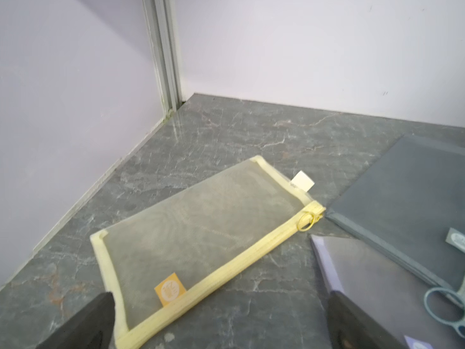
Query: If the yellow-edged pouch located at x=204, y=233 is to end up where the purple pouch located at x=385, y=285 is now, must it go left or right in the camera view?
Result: Right.
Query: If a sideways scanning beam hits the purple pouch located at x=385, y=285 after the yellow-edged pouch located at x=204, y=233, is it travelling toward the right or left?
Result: Right.
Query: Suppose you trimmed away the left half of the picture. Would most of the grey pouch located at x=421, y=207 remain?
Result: Yes.
